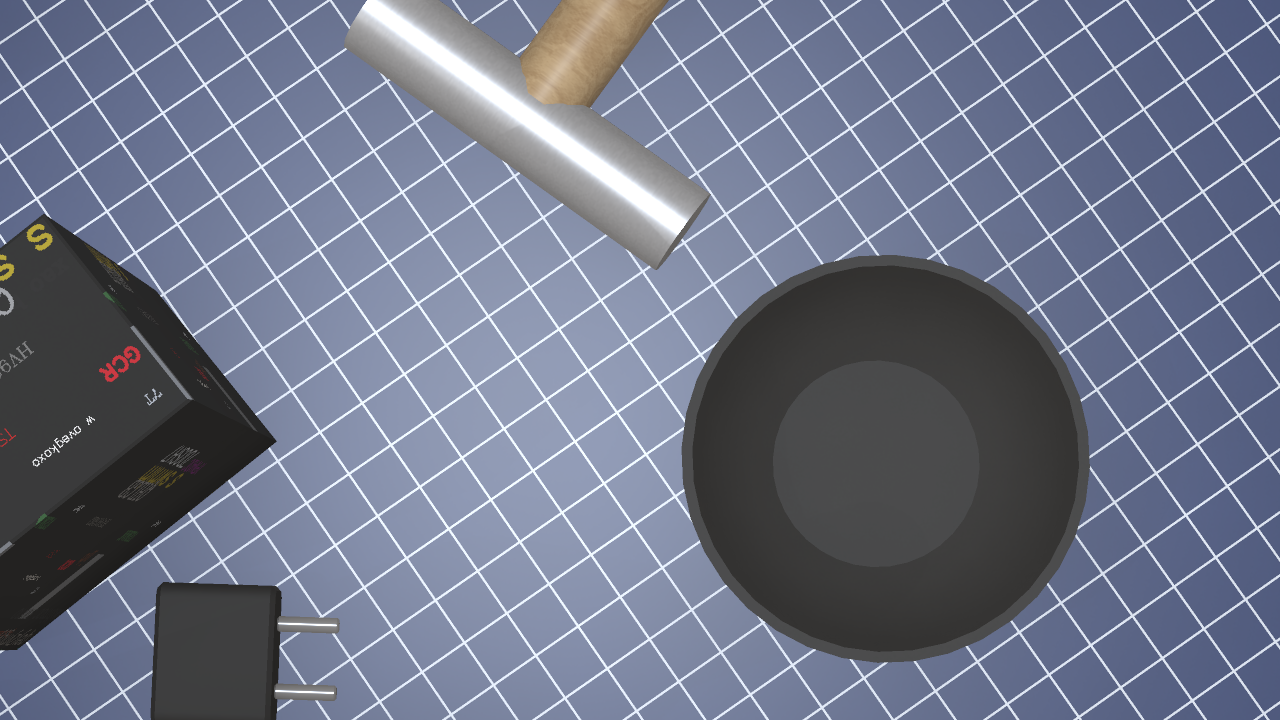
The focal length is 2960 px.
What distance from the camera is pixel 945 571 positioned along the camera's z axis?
33.04 inches

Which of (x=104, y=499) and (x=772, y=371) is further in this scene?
(x=772, y=371)

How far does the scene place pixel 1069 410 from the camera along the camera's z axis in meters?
0.82

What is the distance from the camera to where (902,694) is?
845mm

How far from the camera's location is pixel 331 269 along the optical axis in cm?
85.5

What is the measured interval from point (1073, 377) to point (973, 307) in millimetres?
45

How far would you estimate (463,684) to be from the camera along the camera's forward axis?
84.5 cm

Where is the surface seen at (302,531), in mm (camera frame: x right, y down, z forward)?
(-97, 49, 849)

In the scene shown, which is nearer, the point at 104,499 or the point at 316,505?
the point at 104,499

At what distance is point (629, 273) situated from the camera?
0.85 m

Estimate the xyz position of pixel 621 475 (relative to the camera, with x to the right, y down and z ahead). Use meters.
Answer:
(-0.005, 0.033, 0.850)

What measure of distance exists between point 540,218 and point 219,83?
101 mm

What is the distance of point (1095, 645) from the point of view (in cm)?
84.7

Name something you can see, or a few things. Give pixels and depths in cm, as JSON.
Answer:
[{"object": "charger", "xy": [225, 652], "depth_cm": 82.8}]

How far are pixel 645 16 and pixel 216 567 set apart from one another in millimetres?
200

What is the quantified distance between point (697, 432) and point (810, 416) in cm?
4.4

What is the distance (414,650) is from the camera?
0.85 metres

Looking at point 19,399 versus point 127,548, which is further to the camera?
point 127,548
